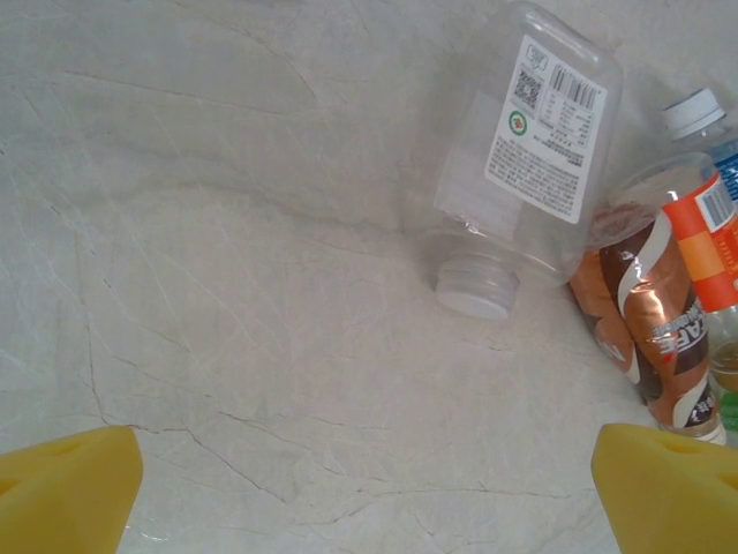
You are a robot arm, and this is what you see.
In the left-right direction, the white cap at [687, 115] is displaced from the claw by 0.209 m to the right.
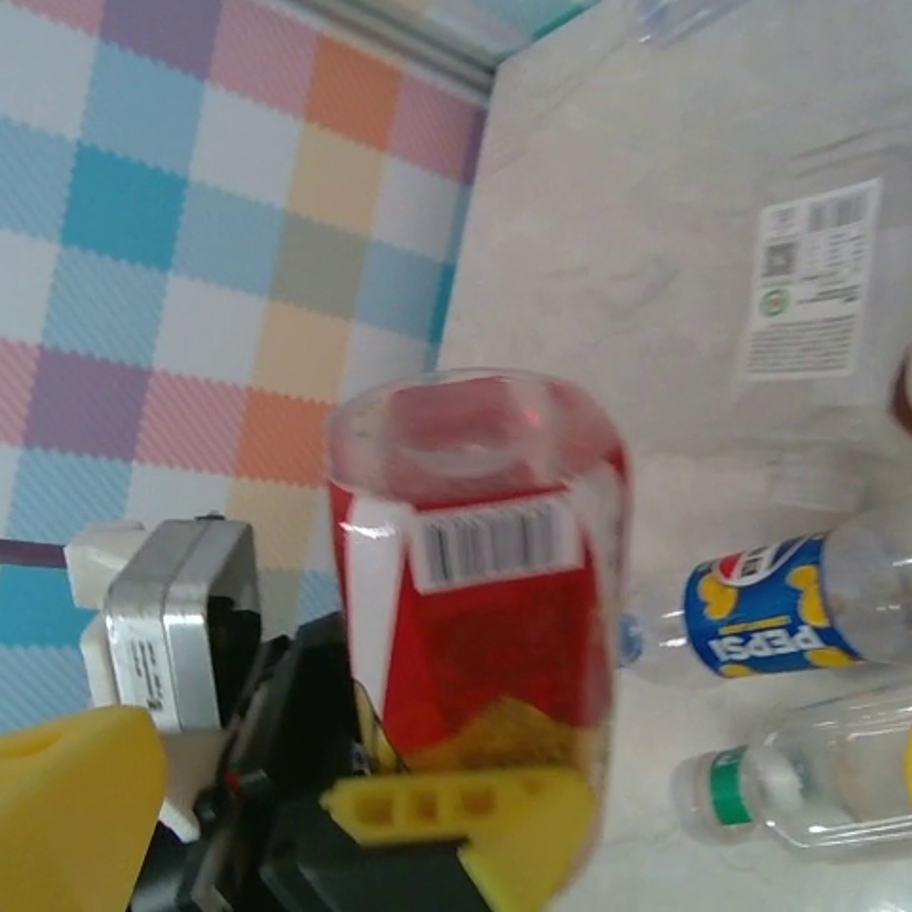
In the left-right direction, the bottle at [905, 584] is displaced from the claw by 0.136 m to the right.
